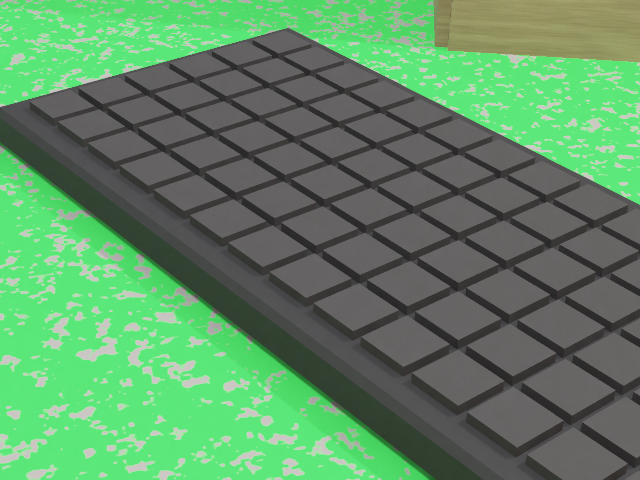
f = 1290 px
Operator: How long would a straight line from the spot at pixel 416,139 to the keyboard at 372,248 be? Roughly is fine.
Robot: A string stretched from the spot at pixel 416,139 to the keyboard at 372,248 would measure 3 inches.
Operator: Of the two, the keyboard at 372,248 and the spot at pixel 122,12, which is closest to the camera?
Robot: Between the keyboard at 372,248 and the spot at pixel 122,12, the one closer to the camera is the keyboard at 372,248.
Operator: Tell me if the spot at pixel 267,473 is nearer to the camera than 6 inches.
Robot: No
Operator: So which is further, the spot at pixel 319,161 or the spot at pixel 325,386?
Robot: Seen from the camera, of the spot at pixel 319,161 and the spot at pixel 325,386 the further one is the spot at pixel 319,161.
